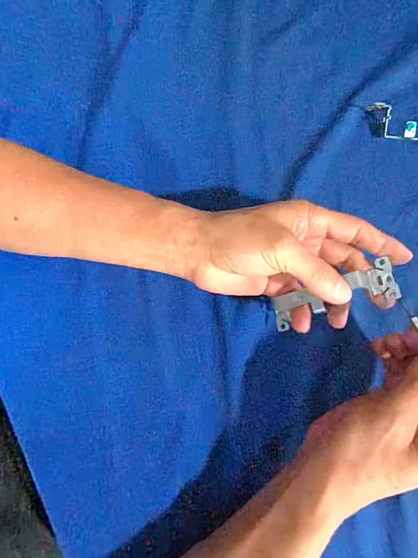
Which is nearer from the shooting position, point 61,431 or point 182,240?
point 182,240

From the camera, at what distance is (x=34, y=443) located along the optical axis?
35.7 centimetres

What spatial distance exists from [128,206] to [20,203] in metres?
0.080

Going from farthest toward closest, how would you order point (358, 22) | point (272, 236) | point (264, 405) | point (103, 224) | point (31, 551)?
1. point (31, 551)
2. point (358, 22)
3. point (264, 405)
4. point (103, 224)
5. point (272, 236)

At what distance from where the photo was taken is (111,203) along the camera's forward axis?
288 mm

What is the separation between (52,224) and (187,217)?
0.339 feet

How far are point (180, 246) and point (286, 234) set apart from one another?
7.6 centimetres

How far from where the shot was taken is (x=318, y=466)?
0.264 meters

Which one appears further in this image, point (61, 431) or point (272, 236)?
point (61, 431)

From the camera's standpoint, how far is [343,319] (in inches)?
10.90

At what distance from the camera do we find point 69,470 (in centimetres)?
34.9

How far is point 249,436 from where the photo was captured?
1.108 feet

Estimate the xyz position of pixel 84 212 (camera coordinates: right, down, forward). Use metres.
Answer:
(-0.091, -0.050, 0.288)

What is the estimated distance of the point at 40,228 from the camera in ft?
0.977

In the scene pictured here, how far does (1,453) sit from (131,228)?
30.1 centimetres

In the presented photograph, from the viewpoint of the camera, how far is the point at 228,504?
0.318 meters

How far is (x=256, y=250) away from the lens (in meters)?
0.251

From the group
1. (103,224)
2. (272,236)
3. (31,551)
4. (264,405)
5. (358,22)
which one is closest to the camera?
(272,236)

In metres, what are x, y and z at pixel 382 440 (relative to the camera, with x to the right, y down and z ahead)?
(0.110, 0.101, 0.243)

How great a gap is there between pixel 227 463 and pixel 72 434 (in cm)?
14.1

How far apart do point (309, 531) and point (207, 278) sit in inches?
7.10

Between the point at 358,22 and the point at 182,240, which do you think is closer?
the point at 182,240

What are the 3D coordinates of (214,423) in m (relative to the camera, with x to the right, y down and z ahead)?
(0.006, 0.128, 0.353)
